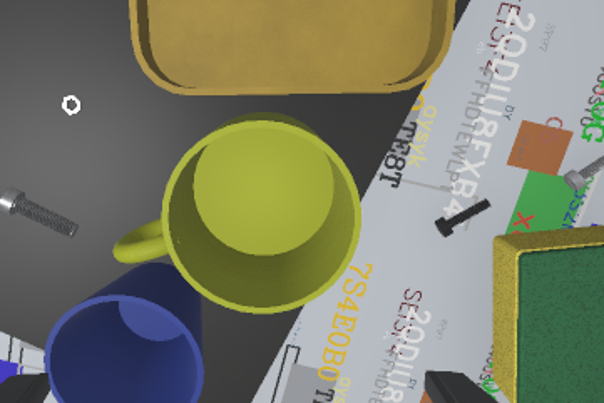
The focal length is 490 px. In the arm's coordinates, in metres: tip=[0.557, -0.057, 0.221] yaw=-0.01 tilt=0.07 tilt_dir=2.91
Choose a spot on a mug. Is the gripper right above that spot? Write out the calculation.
Mug: at (255, 216)
Going straight down, the gripper lands at: (257, 208)
Offset right in the picture: about -0.002 m
Offset up in the picture: about -0.005 m
Picture right, in the arm's axes = (cos(yaw), sin(yaw)) = (cos(-0.01), sin(-0.01)) = (1.000, -0.010)
Picture up, in the arm's axes = (-sin(yaw), cos(yaw)) = (0.010, 1.000)
Move = offset right * picture right + offset up * picture up = -0.002 * (1.000, -0.010) + (-0.005) * (0.010, 1.000) = (-0.002, -0.005) m
Target = tip + move = (0.557, -0.057) + (-0.002, -0.005) = (0.555, -0.062) m
Distance to move = sqrt((-0.002)^2 + (-0.005)^2) = 0.005 m
Lined up (within 0.02 m)? 0.005 < 0.02, so yes
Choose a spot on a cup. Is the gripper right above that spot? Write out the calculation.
Cup: at (129, 355)
Going straight down, the gripper lands at: (257, 208)
Offset right in the picture: about -0.076 m
Offset up in the picture: about -0.088 m
Picture right, in the arm's axes = (cos(yaw), sin(yaw)) = (cos(-0.01), sin(-0.01)) = (1.000, -0.010)
Picture up, in the arm's axes = (-sin(yaw), cos(yaw)) = (0.010, 1.000)
Move = offset right * picture right + offset up * picture up = -0.076 * (1.000, -0.010) + (-0.088) * (0.010, 1.000) = (-0.077, -0.087) m
Target = tip + move = (0.557, -0.057) + (-0.077, -0.087) = (0.480, -0.144) m
Distance to move = sqrt((-0.077)^2 + (-0.087)^2) = 0.116 m
Lined up (within 0.02 m)? 0.116 >= 0.02, so no
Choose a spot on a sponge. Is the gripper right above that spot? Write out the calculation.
Sponge: at (569, 320)
Going straight down, the gripper lands at: (257, 208)
Offset right in the picture: about 0.170 m
Offset up in the picture: about -0.051 m
Picture right, in the arm's axes = (cos(yaw), sin(yaw)) = (cos(-0.01), sin(-0.01)) = (1.000, -0.010)
Picture up, in the arm's axes = (-sin(yaw), cos(yaw)) = (0.010, 1.000)
Move = offset right * picture right + offset up * picture up = 0.170 * (1.000, -0.010) + (-0.051) * (0.010, 1.000) = (0.169, -0.053) m
Target = tip + move = (0.557, -0.057) + (0.169, -0.053) = (0.726, -0.110) m
Distance to move = sqrt(0.169^2 + (-0.053)^2) = 0.177 m
Lined up (within 0.02 m)? 0.177 >= 0.02, so no
